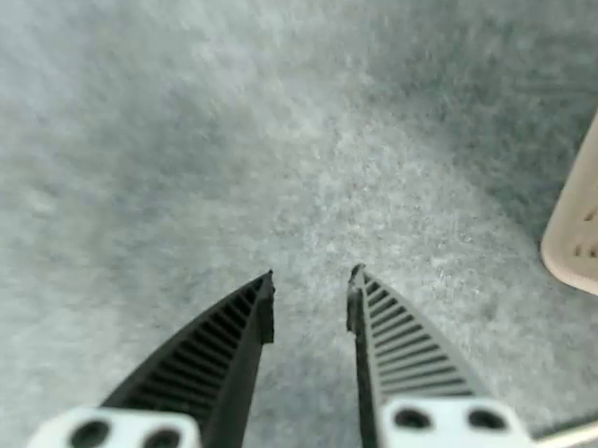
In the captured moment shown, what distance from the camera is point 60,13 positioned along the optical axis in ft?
0.859

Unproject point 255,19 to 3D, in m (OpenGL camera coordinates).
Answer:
(-0.024, 0.112, -0.238)

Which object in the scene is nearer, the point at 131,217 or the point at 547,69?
the point at 547,69

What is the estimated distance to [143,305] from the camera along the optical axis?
25.2cm

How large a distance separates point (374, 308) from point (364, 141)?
0.441 ft

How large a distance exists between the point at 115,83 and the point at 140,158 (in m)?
0.047

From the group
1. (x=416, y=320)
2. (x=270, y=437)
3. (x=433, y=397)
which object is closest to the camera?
(x=433, y=397)

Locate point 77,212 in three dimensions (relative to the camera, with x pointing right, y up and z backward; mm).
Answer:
(-132, 7, -260)

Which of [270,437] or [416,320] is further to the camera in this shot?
[270,437]

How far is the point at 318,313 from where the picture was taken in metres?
0.232

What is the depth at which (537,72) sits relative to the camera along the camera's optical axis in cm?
21.1

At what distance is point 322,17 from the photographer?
0.231 meters

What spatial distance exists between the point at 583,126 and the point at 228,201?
0.181 metres

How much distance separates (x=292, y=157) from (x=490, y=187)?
0.101 m

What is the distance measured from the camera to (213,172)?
244mm

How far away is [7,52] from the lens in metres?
0.269

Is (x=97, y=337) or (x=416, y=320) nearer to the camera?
(x=416, y=320)

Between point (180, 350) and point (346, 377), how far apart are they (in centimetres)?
15.1

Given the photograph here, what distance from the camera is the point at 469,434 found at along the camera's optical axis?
7.0 centimetres

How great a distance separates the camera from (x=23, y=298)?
0.267 meters

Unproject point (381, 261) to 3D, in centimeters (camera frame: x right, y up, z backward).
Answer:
(4.2, -1.9, -22.6)

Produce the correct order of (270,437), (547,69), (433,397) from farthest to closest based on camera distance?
(270,437) > (547,69) > (433,397)

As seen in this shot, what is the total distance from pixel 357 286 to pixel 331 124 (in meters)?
0.129
